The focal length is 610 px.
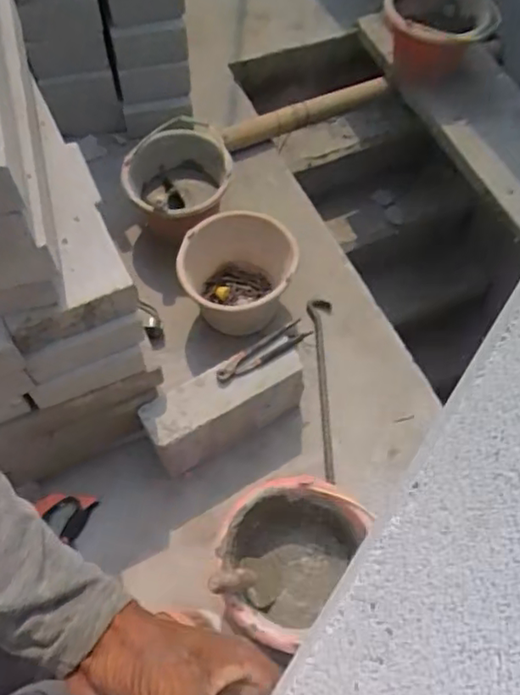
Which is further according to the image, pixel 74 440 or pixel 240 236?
pixel 240 236

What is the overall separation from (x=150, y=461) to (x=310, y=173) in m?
1.406

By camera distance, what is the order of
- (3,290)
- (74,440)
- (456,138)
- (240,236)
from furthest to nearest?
(456,138)
(240,236)
(74,440)
(3,290)

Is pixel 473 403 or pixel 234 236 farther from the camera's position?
pixel 234 236

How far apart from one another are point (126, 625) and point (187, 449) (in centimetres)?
96.7

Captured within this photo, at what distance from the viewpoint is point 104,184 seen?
187.5 cm

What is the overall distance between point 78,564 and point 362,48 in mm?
1962

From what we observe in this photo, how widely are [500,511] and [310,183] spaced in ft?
7.669

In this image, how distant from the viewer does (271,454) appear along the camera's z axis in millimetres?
1475

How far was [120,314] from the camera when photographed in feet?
3.458

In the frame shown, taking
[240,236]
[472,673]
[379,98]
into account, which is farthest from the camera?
[379,98]

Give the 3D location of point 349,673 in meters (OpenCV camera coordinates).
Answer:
(0.024, 0.085, 0.161)

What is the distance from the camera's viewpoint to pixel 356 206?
7.917 ft

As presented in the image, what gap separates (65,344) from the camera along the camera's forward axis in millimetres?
1048

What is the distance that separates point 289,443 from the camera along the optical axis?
4.792 ft

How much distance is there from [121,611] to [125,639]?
16 millimetres

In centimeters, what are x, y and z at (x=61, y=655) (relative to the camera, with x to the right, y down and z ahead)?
(-10.8, 16.7, 33.9)

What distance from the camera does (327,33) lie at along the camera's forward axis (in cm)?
213.9

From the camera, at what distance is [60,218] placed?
105.5 cm

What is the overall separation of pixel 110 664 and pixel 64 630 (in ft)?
0.111

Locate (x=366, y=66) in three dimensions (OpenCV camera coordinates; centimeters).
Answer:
(35.0, -91.9, 198.1)

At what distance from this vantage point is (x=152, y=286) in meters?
1.694

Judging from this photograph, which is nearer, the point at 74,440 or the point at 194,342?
the point at 74,440
